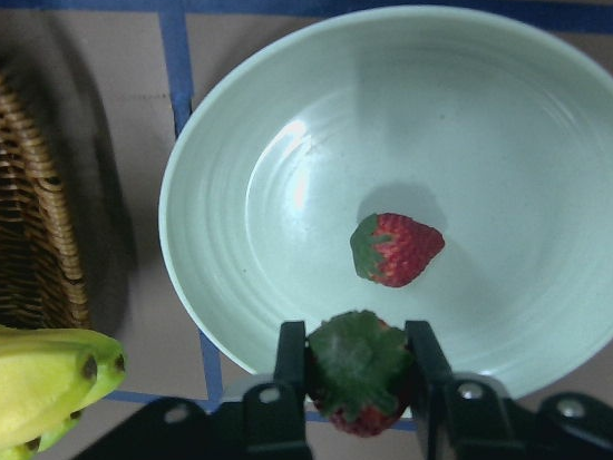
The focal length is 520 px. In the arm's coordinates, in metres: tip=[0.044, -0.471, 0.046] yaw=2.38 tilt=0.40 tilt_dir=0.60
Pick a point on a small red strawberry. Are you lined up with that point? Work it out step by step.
Small red strawberry: pixel (393, 246)
Where the gripper would land: (357, 348)
Error right in the picture ≈ 0.012 m
Error up in the picture ≈ -0.002 m
Picture right, in the arm's axes = (cos(yaw), sin(yaw)) = (cos(2.38), sin(2.38)) = (-0.724, 0.690)
Picture up, in the arm's axes = (-sin(yaw), cos(yaw)) = (-0.690, -0.724)
Move = error right × picture right + error up × picture up = 0.012 × (-0.724, 0.690) + (-0.002) × (-0.690, -0.724) = (-0.007, 0.010) m
Target = tip + move = (0.044, -0.471) + (-0.007, 0.010) = (0.037, -0.461) m
Distance to move = √((-0.007)² + 0.010²) = 0.012 m
Lined up (within 0.02 m)? 0.012 < 0.02, so yes
